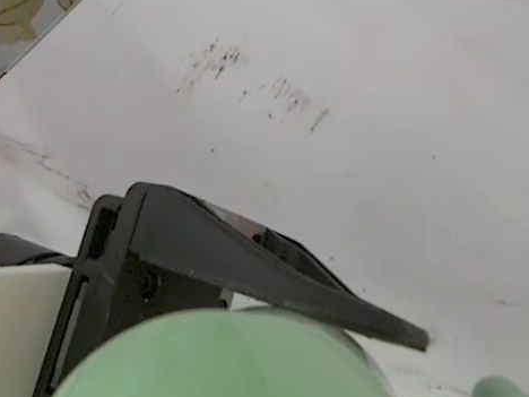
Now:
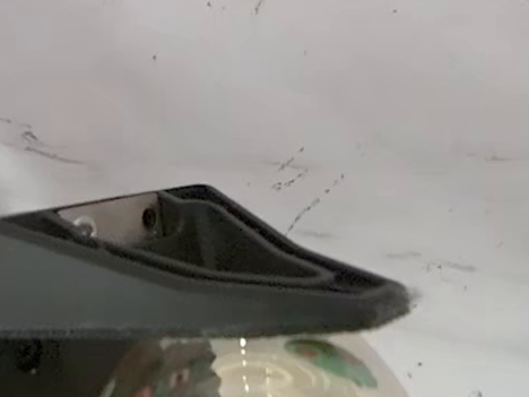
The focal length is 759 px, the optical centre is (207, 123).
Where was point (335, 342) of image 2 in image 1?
moved
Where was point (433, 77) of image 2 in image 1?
[458, 220]
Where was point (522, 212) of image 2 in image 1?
[519, 352]
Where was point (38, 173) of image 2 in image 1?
hidden
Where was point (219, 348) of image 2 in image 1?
moved
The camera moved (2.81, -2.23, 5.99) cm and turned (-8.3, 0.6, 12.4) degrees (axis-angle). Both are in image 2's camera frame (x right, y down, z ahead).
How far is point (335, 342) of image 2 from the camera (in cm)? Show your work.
Same point in image 1: it moved, so can't triangulate
Depth ≈ 12.8 cm
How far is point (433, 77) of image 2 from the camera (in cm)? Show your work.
Same point in image 1: (458, 220)
Lens distortion: small, but non-square pixels can throw off triangulation
Depth ≈ 40.3 cm
